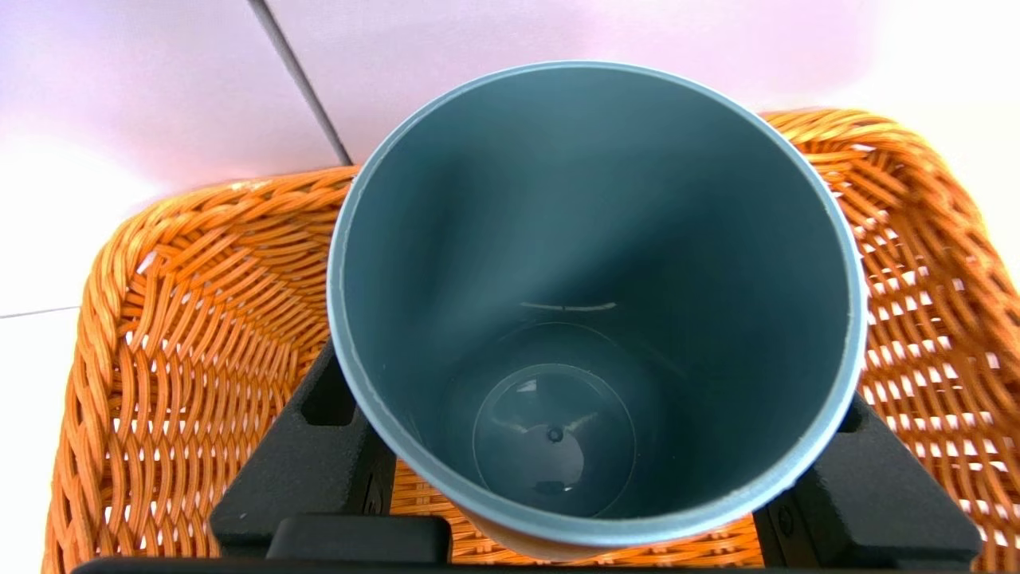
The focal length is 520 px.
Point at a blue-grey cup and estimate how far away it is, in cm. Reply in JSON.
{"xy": [554, 401], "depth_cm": 15.0}
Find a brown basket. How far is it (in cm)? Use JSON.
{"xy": [203, 332], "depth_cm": 19.2}
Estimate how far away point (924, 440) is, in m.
0.180
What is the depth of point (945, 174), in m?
0.179
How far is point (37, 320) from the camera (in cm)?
25.9
